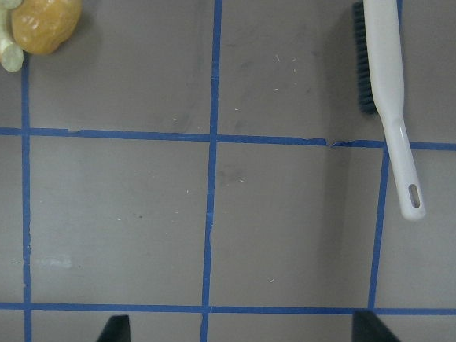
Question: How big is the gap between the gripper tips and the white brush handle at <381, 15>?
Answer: about 16.3 in

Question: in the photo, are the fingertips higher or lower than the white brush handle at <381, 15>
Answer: lower

